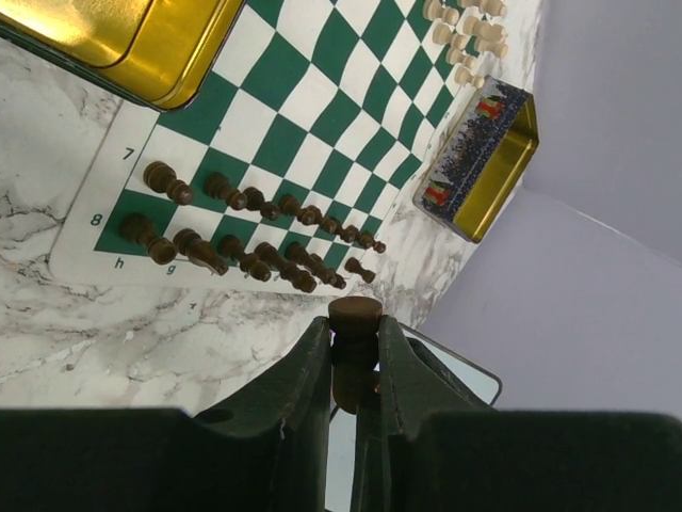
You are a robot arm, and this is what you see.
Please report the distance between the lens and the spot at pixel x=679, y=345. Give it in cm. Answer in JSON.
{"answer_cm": 75.7}

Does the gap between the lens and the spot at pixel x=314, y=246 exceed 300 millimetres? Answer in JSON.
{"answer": true}

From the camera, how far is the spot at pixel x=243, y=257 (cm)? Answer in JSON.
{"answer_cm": 31.8}

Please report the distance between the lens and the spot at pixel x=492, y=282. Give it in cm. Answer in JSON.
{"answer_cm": 89.9}

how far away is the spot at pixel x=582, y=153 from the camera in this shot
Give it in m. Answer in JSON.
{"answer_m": 0.724}

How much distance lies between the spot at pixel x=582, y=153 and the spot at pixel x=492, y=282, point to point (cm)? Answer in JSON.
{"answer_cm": 29.5}

